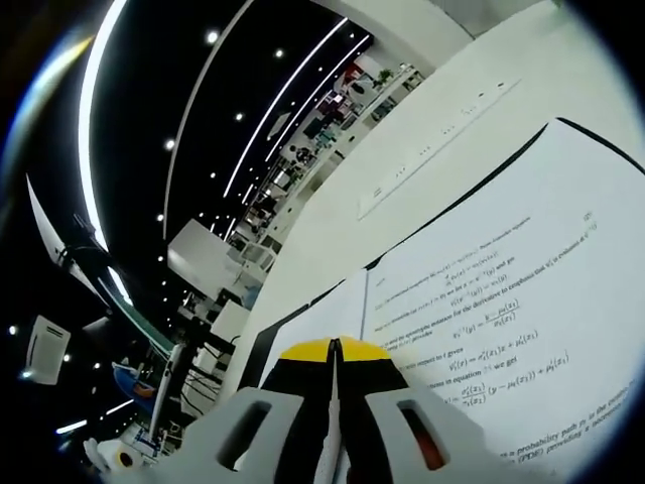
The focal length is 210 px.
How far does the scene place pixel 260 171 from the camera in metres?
5.444

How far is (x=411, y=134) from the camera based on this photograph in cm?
33.5

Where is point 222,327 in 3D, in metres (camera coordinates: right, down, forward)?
(-0.998, 0.742, 1.693)

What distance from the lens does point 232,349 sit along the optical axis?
502mm

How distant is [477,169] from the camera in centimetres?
13.9

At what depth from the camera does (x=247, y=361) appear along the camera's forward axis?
34.9cm

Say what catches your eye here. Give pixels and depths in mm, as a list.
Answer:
- printed page (505,293): 70 mm

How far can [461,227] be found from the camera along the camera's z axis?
0.118 m

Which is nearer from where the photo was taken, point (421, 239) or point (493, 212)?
point (493, 212)

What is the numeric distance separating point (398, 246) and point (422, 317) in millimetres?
74

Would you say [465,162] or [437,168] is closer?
[465,162]

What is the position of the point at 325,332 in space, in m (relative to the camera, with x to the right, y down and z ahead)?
(-0.005, 0.079, 0.187)

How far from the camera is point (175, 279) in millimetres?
4398

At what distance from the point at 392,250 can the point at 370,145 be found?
0.535 m

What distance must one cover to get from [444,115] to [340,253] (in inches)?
10.96

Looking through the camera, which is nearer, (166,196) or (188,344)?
(188,344)

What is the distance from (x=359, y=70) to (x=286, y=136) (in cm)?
326.9

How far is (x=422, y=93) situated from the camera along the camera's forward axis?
47.3 cm
